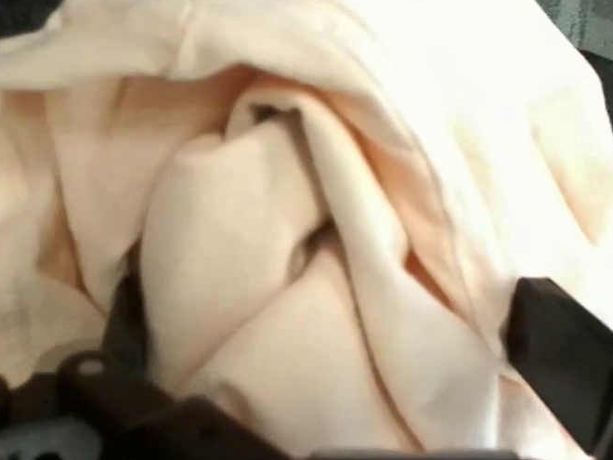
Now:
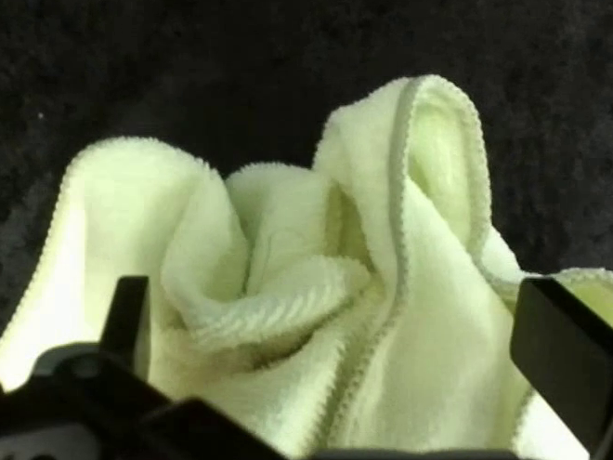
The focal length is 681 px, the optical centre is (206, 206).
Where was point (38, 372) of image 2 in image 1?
on the gripper
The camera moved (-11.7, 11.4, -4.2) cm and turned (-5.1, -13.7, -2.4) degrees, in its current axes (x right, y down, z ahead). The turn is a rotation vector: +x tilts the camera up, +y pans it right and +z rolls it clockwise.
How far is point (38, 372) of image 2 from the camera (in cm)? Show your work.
Same point in image 1: it moves with the camera, so can't triangulate
Estimated depth: about 11.8 cm
